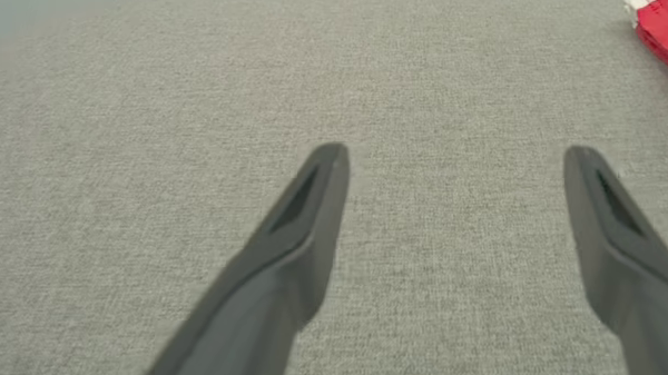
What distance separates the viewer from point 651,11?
0.989ft

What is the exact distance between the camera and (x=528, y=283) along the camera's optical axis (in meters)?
0.204

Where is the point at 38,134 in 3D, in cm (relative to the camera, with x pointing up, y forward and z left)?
(3.1, 32.6, 15.9)

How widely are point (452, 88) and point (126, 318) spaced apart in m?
0.191

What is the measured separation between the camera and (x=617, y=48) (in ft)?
1.024

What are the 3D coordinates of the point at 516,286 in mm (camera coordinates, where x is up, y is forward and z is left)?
(-38, 203, -69)

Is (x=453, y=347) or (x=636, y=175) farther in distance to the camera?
(x=636, y=175)

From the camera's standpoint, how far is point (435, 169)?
252 mm

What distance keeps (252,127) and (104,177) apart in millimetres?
73

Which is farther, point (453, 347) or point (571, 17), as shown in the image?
point (571, 17)

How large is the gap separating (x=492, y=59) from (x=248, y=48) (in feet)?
0.528

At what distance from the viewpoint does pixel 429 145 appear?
0.872 feet

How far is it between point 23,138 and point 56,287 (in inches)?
4.81

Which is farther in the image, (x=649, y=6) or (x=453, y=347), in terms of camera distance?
(x=649, y=6)

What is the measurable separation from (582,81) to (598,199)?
8.97 inches

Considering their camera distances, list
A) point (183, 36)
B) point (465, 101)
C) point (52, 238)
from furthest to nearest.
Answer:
1. point (183, 36)
2. point (465, 101)
3. point (52, 238)

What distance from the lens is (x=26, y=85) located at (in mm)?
377

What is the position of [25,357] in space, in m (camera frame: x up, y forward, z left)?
(-0.060, 0.221, 0.109)

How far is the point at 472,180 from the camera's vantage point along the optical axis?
24.4cm

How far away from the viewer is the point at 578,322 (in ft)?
0.621

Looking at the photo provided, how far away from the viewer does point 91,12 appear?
0.472m

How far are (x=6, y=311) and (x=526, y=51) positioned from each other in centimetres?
28.9

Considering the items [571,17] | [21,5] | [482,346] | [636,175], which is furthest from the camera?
[21,5]
